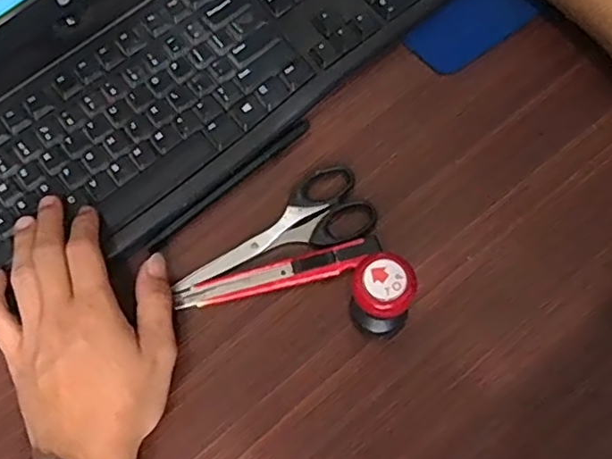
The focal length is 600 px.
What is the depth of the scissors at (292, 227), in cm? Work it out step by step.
Edge pixels: (175, 283), (377, 221)
True size across the line of sight ≈ 14.5 cm
Size in the image = √((377 - 175)² + (283 - 221)²) = 211 px
Depth = focal length × true size / size in the image = 600 × 14.5 / 211 = 41.2 cm
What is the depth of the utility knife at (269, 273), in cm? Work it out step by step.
Edge pixels: (175, 306), (382, 247)
True size across the line of sight ≈ 14.3 cm
Size in the image = √((382 - 175)² + (306 - 247)²) = 215 px
Depth = focal length × true size / size in the image = 600 × 14.3 / 215 = 39.9 cm
